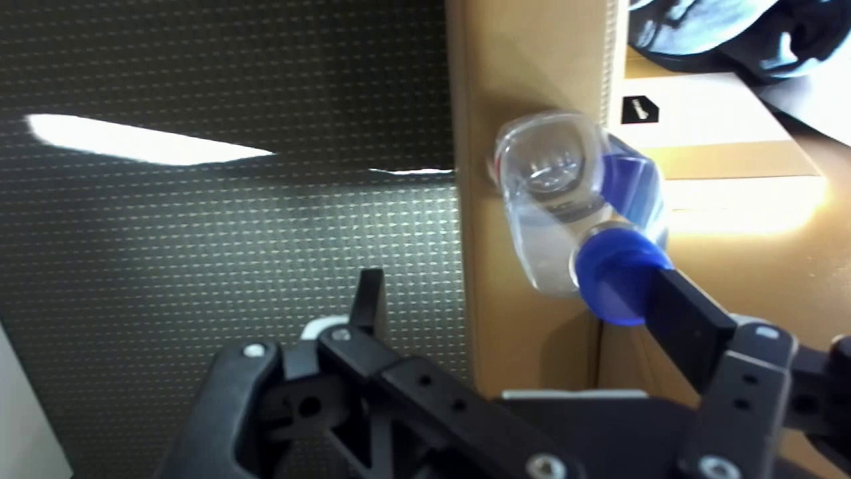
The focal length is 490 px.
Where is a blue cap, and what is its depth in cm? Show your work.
Location: (619, 257)
Edges: (595, 314), (640, 233)
Span in pixels = sqrt((640 - 595)^2 + (314 - 233)^2) = 93 px
Physical span: about 3.2 cm
Depth = focal length * physical span / span in pixels = 490 * 3.2 / 93 = 16.9 cm
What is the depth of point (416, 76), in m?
0.941
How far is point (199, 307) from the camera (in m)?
1.156
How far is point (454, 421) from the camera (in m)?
0.082
